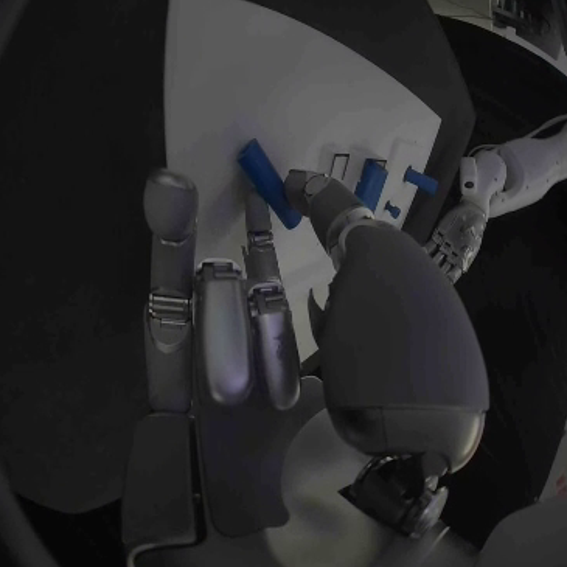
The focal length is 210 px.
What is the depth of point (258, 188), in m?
0.129
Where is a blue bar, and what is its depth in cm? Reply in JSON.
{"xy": [252, 159], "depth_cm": 11.2}
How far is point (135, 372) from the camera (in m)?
0.140
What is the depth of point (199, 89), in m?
0.083
